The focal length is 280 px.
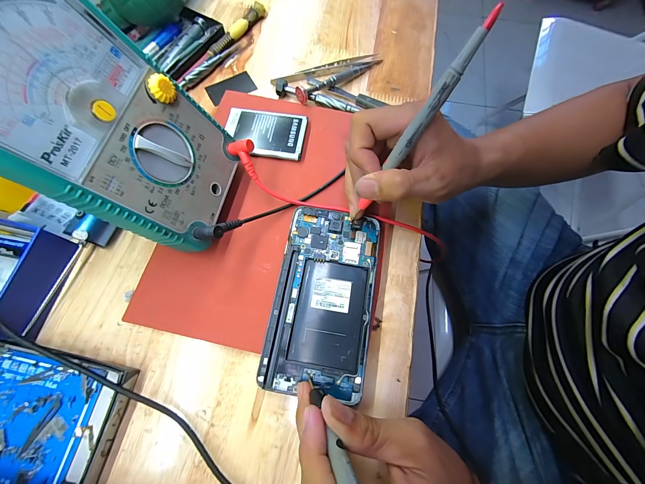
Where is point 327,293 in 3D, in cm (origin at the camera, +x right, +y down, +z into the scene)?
(0.4, 4.2, 22.8)

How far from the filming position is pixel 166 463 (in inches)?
7.70

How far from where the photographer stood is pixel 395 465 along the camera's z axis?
0.515 ft

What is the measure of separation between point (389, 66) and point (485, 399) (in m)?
0.431

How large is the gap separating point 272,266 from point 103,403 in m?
0.156

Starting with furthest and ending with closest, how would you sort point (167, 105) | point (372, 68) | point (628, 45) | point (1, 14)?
point (628, 45)
point (372, 68)
point (167, 105)
point (1, 14)

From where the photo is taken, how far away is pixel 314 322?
0.220 meters

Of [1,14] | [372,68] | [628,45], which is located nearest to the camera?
[1,14]

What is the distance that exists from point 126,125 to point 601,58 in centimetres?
127.1

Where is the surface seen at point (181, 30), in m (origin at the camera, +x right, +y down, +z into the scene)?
(-0.163, -0.245, 0.323)

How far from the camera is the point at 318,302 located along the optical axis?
0.740 ft

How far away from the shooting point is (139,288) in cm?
22.6

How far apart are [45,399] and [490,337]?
0.480m

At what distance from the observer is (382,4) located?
1.209 ft

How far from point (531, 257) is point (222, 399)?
1.435ft

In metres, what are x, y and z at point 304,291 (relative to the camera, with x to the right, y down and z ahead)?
(-0.015, 0.041, 0.229)

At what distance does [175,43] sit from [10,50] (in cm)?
22.4

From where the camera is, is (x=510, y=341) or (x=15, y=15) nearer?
(x=15, y=15)

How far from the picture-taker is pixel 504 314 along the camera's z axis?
39.4 cm

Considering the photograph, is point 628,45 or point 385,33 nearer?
point 385,33

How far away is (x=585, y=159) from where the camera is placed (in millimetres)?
298

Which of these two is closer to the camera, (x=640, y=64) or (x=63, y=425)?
(x=63, y=425)

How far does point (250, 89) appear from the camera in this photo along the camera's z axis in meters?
0.315
